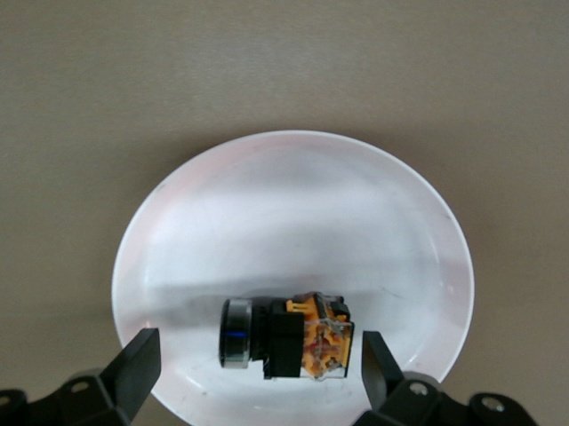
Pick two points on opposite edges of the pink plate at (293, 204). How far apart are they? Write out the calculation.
True size ≈ 17.9 cm
Opposite edges: (112, 278), (474, 278)
Apparent size = 474 - 112 = 362 px
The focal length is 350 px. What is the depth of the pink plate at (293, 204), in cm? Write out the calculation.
Distance = focal length × true size / apparent size = 350 × 17.9 / 362 = 17.3 cm
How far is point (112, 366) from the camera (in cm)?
11.7
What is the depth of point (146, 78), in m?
0.17
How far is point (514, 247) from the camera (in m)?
0.19
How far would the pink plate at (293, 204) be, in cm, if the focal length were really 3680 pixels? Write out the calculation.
Distance = focal length × true size / apparent size = 3680 × 17.9 / 362 = 182.0 cm
